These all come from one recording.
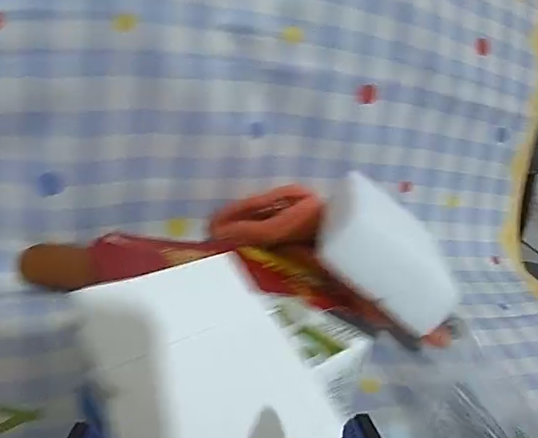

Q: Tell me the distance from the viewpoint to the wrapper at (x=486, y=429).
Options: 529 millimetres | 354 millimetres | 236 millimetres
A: 236 millimetres
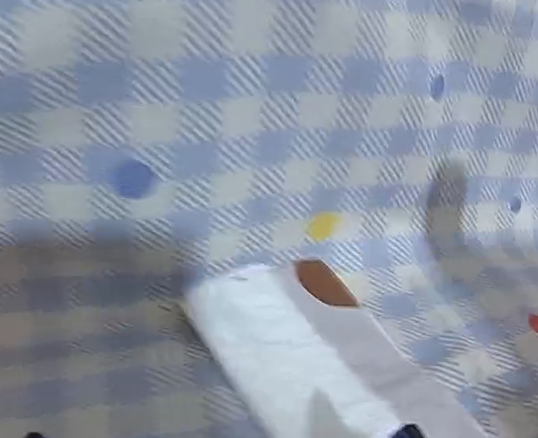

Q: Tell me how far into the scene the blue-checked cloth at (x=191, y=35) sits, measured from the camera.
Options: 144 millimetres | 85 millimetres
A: 144 millimetres
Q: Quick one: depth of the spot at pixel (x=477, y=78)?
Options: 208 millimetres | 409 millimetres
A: 208 millimetres
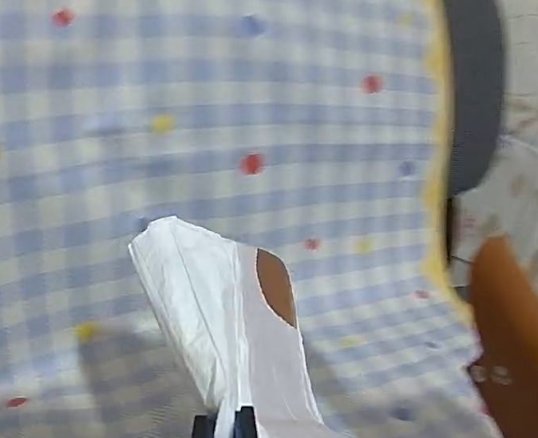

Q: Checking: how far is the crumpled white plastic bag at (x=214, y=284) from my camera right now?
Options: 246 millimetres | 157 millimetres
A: 157 millimetres
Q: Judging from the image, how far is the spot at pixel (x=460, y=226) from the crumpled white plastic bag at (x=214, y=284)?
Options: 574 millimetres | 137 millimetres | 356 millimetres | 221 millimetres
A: 574 millimetres
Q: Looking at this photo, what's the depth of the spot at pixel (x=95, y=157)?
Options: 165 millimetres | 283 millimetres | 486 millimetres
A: 283 millimetres
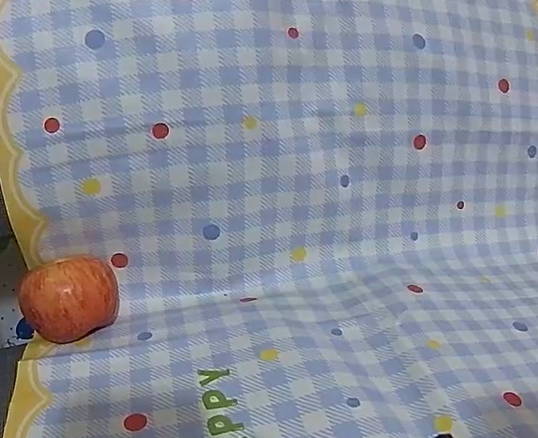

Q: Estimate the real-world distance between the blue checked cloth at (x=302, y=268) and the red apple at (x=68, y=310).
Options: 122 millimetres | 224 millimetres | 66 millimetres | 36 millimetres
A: 224 millimetres
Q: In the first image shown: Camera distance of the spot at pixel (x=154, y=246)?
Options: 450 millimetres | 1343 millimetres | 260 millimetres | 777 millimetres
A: 260 millimetres
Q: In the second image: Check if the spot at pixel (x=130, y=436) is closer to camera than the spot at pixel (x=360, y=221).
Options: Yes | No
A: Yes
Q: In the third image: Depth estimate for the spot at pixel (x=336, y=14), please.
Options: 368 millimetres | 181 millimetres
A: 368 millimetres
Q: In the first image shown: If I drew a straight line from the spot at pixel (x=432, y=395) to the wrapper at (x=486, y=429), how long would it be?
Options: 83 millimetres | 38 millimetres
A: 38 millimetres
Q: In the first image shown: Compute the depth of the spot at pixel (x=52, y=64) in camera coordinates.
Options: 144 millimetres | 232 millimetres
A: 232 millimetres
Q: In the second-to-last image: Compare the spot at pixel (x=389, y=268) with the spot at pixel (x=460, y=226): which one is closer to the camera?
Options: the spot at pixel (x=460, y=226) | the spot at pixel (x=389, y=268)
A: the spot at pixel (x=389, y=268)
